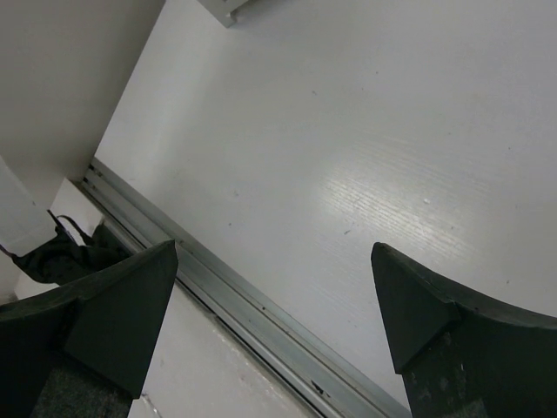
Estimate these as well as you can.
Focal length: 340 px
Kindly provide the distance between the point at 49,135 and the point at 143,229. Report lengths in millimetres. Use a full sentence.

Measured point to point, the point at 49,135 and the point at 143,229 are 304mm apart.

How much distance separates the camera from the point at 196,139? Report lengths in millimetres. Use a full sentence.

The point at 196,139 lies at roughly 515mm from the camera.

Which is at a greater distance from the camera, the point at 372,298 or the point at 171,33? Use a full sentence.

Comparing how far the point at 372,298 and the point at 171,33 are from the camera, the farther is the point at 171,33.

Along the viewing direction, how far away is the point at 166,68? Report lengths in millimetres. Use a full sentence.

The camera sees the point at 166,68 at a depth of 601mm.

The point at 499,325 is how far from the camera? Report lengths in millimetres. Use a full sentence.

The range from the camera to the point at 499,325 is 62mm.

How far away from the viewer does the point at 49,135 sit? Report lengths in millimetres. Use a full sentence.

The camera's distance to the point at 49,135 comes out to 647mm.

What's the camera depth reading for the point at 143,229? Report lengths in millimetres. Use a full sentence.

The point at 143,229 sits 542mm from the camera.

